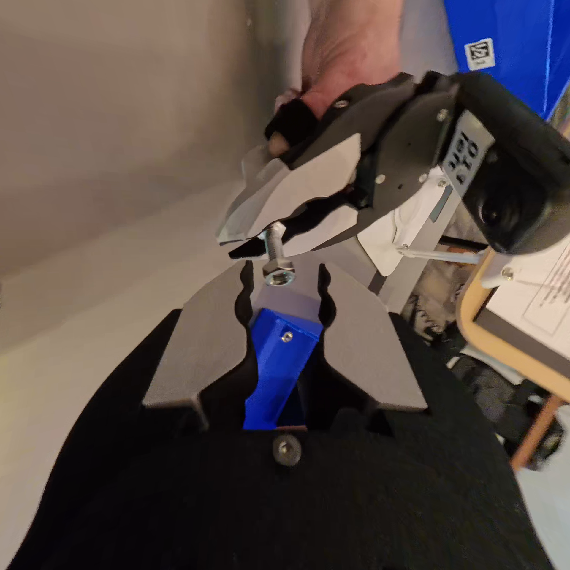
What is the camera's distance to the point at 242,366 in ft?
0.229

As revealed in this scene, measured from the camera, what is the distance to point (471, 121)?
126 mm

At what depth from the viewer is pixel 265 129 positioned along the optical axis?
0.468 ft

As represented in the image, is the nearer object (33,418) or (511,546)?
(511,546)

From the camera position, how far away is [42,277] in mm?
168

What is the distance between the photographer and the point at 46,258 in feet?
0.544

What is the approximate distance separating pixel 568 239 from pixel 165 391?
1.307 feet

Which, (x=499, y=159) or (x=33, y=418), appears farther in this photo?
(x=33, y=418)

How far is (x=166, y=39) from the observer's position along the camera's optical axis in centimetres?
16.1

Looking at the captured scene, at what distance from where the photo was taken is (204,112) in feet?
0.622

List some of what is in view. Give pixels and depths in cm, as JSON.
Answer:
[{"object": "bolt shank", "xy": [273, 243], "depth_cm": 13.7}, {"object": "loose nut", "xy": [287, 337], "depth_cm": 34.0}]

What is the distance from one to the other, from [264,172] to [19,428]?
0.903 feet

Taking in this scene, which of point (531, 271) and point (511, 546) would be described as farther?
point (531, 271)

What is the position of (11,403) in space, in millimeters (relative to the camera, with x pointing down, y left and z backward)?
(91, 209, -183)

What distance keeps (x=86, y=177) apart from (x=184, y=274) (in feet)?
0.323

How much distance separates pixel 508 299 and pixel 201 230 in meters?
0.328

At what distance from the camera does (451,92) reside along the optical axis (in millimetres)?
126

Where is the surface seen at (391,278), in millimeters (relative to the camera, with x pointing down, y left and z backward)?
(-12, -212, -476)
